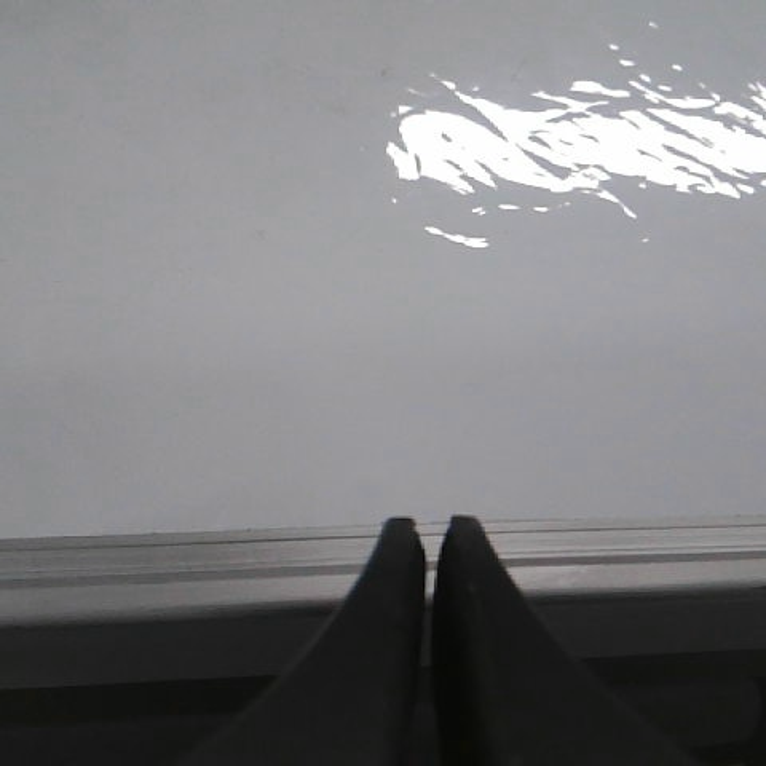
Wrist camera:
Q1. Along the hand's own axes, what displacement gets it to the whiteboard at (244, 318)?
A1. left: 46 mm, up: 10 mm and forward: 93 mm

